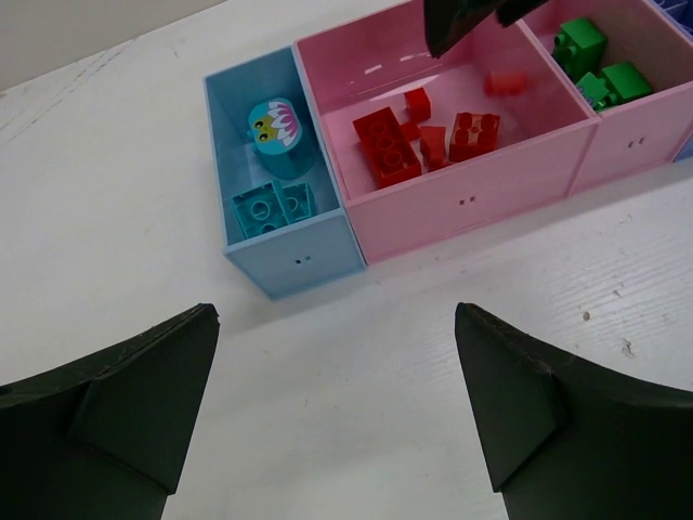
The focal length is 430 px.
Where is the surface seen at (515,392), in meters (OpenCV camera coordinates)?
(0.037, 0.028, 0.094)

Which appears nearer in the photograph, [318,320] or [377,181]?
[318,320]

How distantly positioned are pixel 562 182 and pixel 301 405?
0.730ft

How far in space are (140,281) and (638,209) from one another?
14.52 inches

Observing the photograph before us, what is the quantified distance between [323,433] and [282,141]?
0.697 ft

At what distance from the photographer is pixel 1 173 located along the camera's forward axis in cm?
44.0

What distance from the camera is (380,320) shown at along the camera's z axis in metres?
0.283

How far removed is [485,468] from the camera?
0.759 feet

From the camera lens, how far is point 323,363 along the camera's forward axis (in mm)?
277

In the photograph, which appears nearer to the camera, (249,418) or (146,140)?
(249,418)

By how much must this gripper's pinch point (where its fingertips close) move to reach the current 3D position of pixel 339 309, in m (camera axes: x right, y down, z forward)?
(-0.001, 0.013, 0.143)

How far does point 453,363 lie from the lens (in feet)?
0.854

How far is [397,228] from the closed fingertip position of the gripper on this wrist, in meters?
0.131

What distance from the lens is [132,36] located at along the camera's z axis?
1.659 feet

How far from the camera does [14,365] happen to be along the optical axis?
0.326 metres

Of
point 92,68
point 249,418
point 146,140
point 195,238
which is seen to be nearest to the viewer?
point 249,418

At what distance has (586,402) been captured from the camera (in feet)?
0.215

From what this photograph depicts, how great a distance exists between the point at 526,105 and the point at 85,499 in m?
0.325

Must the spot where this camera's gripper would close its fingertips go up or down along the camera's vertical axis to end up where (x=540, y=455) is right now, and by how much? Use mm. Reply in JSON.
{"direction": "down", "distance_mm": 21}

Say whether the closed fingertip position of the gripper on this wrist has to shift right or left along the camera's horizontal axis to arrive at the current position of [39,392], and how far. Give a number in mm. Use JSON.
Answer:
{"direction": "left", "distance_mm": 49}

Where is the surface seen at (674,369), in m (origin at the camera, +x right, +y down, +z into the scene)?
(0.181, 0.058, 0.234)

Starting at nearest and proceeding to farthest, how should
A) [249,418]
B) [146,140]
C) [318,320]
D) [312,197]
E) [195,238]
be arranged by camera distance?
[249,418] < [318,320] < [312,197] < [195,238] < [146,140]

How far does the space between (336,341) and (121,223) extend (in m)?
0.229

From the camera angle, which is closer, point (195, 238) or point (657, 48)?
point (657, 48)

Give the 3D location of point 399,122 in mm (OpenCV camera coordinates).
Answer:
(41, -118, 350)

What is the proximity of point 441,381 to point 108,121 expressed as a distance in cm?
42.4

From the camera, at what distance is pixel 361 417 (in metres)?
0.257
